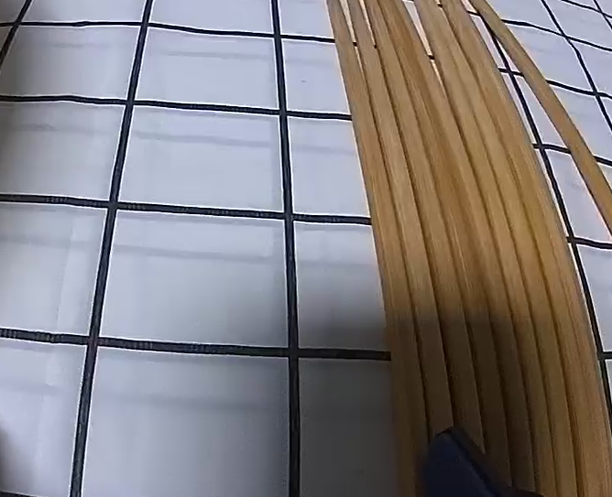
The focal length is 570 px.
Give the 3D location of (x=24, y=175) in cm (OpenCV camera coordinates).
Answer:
(-7.7, -2.1, 14.1)

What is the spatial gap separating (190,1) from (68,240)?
111mm

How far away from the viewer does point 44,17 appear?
0.175 meters

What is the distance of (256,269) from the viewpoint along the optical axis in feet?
0.463

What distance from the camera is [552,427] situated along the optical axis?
0.434 feet

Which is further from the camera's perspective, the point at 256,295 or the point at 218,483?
the point at 256,295

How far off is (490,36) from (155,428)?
0.202 m

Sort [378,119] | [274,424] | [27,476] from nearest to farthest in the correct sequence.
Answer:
[27,476], [274,424], [378,119]

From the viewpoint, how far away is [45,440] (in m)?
0.107

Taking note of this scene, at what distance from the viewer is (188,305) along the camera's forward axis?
13.2cm

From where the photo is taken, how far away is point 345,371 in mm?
132

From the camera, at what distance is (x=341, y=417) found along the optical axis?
0.125 metres

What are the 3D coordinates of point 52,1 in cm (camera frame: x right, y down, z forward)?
(-9.1, -9.5, 18.1)

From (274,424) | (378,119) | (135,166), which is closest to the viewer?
(274,424)

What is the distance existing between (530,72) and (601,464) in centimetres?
15.2

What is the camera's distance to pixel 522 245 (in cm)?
15.9

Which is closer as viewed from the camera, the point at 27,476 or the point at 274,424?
the point at 27,476

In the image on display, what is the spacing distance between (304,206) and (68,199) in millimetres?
64

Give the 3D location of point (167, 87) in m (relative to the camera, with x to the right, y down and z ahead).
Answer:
(-0.042, -0.051, 0.168)

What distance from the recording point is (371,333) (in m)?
0.138

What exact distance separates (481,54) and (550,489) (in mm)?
158

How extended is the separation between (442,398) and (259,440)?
1.80 inches
